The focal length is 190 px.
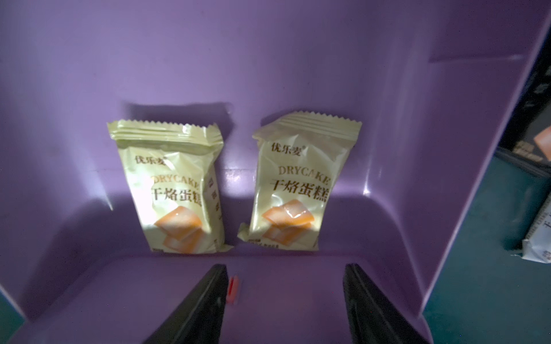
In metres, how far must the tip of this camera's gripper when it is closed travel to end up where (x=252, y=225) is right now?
0.030

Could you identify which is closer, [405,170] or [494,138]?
[494,138]

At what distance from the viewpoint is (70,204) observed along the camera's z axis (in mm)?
114

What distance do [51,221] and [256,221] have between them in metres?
0.113

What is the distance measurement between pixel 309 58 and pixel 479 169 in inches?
3.38

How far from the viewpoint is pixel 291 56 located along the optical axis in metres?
0.100

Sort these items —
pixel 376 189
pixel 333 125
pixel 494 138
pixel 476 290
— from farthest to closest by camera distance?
pixel 476 290, pixel 376 189, pixel 333 125, pixel 494 138

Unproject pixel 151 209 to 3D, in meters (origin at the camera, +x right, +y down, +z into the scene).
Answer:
(-0.072, 0.021, 0.108)

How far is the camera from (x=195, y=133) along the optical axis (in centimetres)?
9.8

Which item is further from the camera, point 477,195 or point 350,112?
point 477,195

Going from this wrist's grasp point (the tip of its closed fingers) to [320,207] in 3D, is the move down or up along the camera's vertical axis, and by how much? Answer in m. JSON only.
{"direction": "up", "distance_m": 0.032}

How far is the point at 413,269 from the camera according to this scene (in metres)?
0.105

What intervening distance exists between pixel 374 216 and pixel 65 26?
0.197 metres

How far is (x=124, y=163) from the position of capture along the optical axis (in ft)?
0.324

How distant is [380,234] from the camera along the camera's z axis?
131 mm

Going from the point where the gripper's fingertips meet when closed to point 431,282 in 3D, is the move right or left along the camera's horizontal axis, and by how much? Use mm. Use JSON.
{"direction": "right", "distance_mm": 74}

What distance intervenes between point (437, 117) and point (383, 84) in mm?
30

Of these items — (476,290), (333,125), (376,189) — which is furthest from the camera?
(476,290)

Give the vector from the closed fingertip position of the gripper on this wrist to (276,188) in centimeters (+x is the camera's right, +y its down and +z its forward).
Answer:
(-0.2, -4.1, 0.7)

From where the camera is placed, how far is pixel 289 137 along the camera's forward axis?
96 mm

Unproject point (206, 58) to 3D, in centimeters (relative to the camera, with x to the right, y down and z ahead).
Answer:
(-3.8, -5.4, 10.1)

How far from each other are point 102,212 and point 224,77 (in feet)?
0.378

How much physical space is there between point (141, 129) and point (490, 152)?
0.494 ft

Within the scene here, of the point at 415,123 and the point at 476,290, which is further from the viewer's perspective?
the point at 476,290

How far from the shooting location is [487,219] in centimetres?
14.0

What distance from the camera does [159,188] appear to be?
0.104 meters

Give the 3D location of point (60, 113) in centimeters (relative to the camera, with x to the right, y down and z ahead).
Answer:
(-11.9, -2.8, 10.5)
